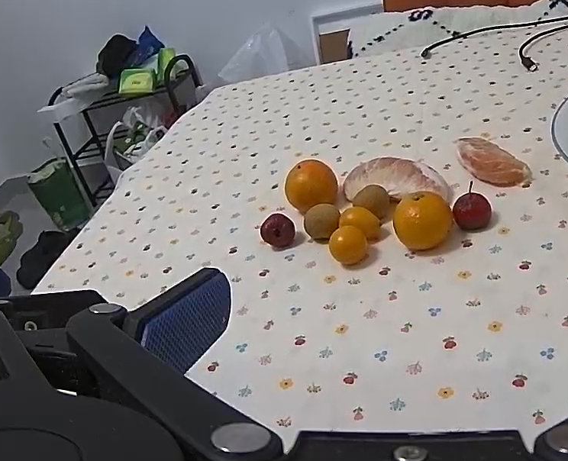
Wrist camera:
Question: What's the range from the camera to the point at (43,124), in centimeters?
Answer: Looking through the camera, the point at (43,124) is about 225.0 cm away.

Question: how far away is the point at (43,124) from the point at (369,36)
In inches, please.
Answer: Measured point to point, the point at (369,36) and the point at (43,124) are 66.7 in apart.

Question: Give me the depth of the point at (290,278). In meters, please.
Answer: The distance between the lens and the point at (290,278) is 0.388 m.

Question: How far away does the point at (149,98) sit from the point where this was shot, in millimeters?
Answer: The point at (149,98) is at a depth of 2028 mm.

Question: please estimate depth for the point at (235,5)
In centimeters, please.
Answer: From where the picture was taken, the point at (235,5) is about 195.3 cm away.

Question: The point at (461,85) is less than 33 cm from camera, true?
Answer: No

